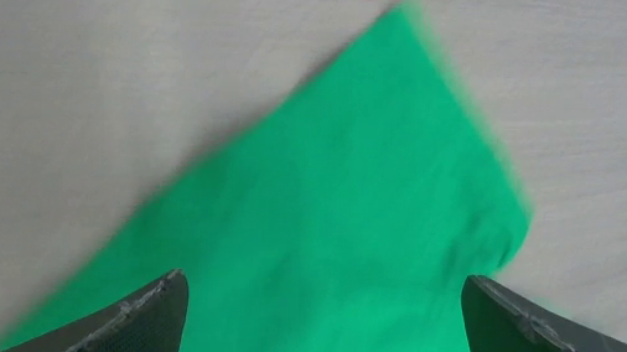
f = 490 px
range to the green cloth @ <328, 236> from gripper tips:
116 millimetres
